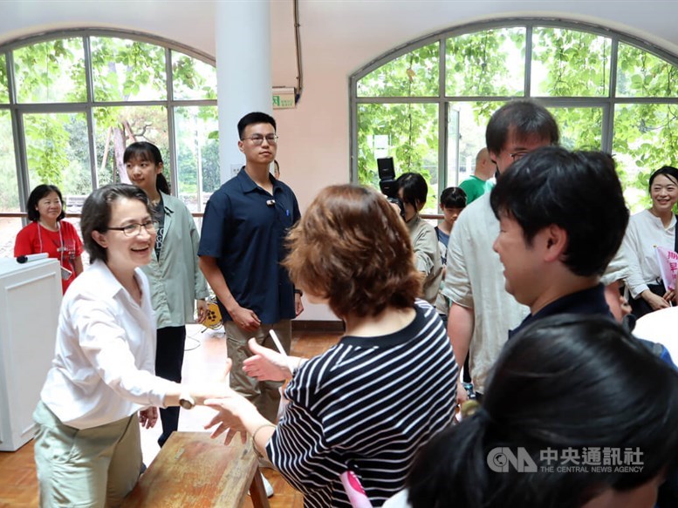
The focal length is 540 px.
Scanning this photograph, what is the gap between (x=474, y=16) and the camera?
4866 mm

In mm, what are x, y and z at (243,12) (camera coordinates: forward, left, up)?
(3528, 627, 1593)

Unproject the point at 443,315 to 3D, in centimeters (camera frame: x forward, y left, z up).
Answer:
(277, -54, -32)

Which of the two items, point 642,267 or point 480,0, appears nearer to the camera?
point 642,267

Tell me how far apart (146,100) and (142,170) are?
11.1 feet

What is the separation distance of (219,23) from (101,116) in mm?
2758

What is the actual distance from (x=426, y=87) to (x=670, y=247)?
2751mm

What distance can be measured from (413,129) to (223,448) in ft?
13.5

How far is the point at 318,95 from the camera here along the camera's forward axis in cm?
497

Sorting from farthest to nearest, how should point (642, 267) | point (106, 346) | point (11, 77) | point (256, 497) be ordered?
point (11, 77) → point (642, 267) → point (256, 497) → point (106, 346)

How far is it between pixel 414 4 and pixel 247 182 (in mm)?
3256

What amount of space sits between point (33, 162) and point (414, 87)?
422cm

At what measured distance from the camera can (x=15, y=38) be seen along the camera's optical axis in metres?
5.59

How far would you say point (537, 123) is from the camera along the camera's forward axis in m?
1.47

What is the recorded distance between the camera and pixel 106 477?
62.9 inches

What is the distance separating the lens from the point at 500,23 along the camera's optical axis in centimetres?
504

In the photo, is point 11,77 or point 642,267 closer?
point 642,267

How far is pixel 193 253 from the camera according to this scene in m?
2.77

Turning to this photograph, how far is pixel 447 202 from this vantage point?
3.55 meters

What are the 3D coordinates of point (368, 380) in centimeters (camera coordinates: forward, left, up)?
(92, -5, -22)

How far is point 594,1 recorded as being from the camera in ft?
15.6

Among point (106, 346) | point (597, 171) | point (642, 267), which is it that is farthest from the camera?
point (642, 267)

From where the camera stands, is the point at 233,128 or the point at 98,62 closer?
the point at 233,128
